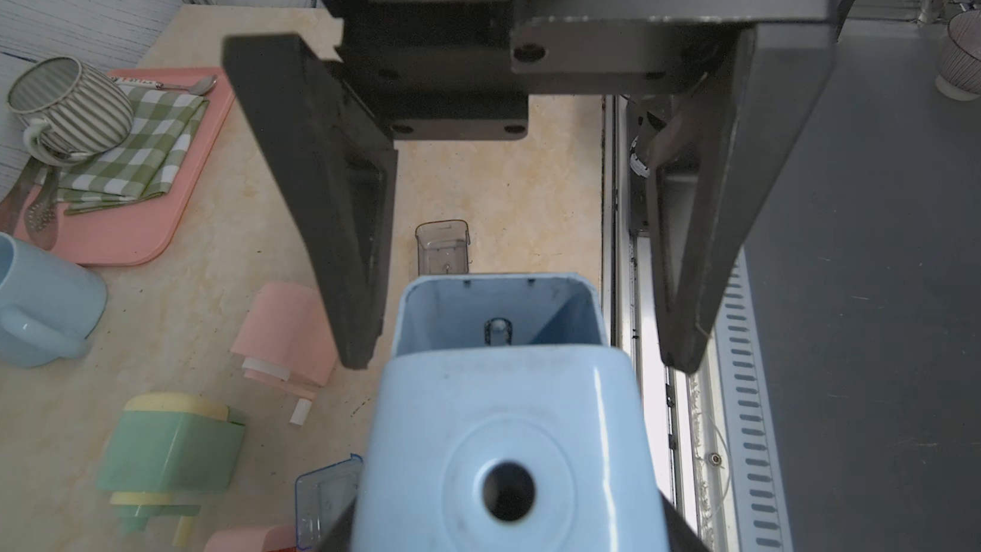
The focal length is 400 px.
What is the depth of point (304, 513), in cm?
31.7
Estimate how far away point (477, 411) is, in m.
0.063
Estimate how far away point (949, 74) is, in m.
0.487
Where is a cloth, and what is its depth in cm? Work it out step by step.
Pixel: (128, 176)
Opposite edges: (97, 209), (175, 92)
Apparent size = sqrt((175 - 97)**2 + (209 - 92)**2) = 141 px
Real size ~ 16.8 cm
Distance from the camera = focal length * real size / apparent size = 400 * 16.8 / 141 = 47.7 cm
